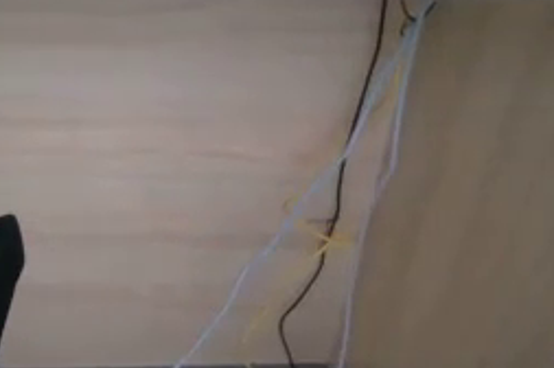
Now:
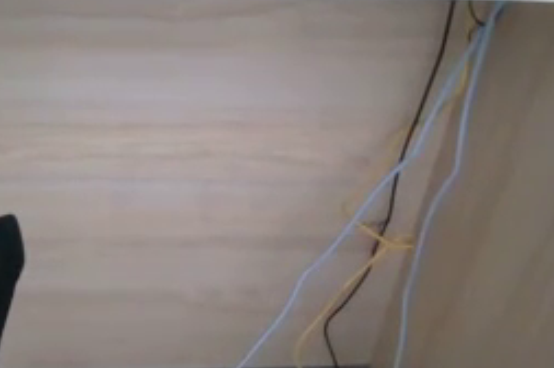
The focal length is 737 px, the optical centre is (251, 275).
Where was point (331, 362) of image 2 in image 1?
[287, 360]
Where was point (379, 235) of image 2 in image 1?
[325, 232]
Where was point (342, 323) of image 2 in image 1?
[297, 320]
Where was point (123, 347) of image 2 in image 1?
[79, 342]
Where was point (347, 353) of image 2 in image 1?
[303, 351]
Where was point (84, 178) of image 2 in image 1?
[27, 172]
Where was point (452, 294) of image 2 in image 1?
[392, 292]
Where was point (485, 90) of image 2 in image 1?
[420, 87]
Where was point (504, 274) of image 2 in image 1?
[435, 272]
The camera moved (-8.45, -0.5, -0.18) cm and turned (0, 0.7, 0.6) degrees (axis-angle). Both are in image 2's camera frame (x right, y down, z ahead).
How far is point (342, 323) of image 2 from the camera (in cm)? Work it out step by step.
Same point in image 1: (297, 320)
Lens distortion: small
Without the rotation = (297, 320) rotated by (0, -0.7, -0.6) degrees = (288, 320)
Disparity in x = 288 - 342 = -54 px
Pixels from centre = 288 - 251 = 37 px
Depth = (focal length × move right - pixels from centre × move ahead) / disparity = (737 × (-8.45) - 37 × (-0.18)) / (-54) = (-6227.65 - (-6.66)) / (-54) = -6220.99 / (-54) = 115.2 cm
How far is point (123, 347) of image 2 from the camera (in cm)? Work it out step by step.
Same point in image 1: (79, 342)
Lens distortion: small
Without the rotation = (79, 342) rotated by (0, -0.7, -0.6) degrees = (70, 344)
Disparity in x = 70 - 123 = -53 px
Pixels from centre = 70 - 251 = -181 px
Depth = (focal length × move right - pixels from centre × move ahead) / disparity = (737 × (-8.45) - (-181) × (-0.18)) / (-53) = (-6227.65 - 32.58) / (-53) = -6260.23 / (-53) = 118.1 cm
